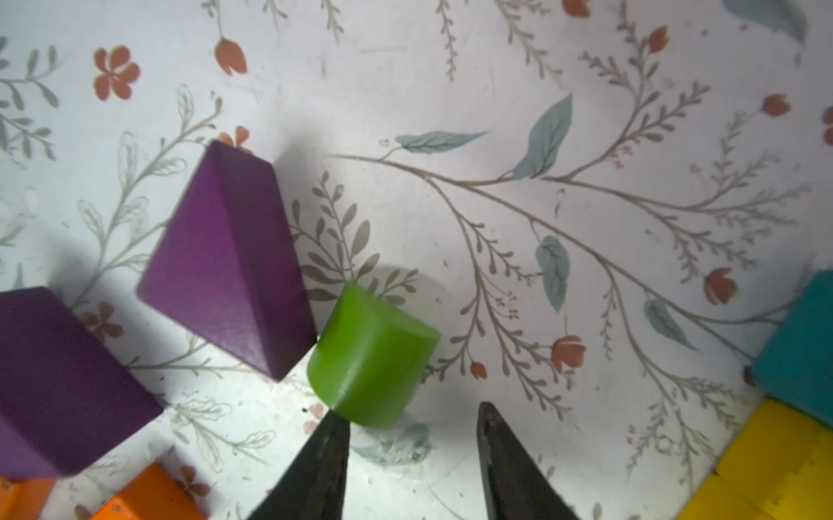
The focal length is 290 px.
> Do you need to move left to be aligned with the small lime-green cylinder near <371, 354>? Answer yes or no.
Yes
